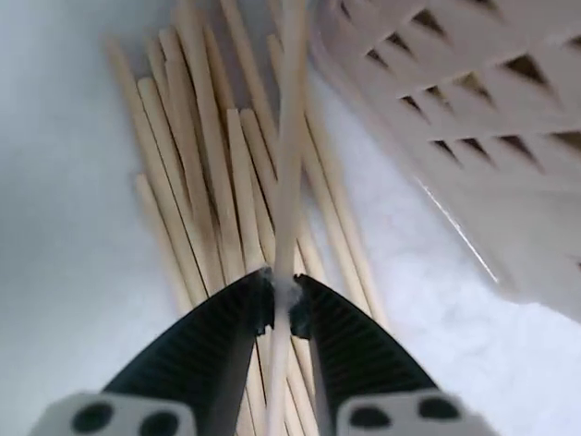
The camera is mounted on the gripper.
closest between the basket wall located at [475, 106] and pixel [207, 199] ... basket wall located at [475, 106]
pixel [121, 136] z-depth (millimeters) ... 137
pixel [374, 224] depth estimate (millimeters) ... 151
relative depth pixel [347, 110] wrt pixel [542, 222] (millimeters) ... 44
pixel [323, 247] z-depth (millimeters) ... 150
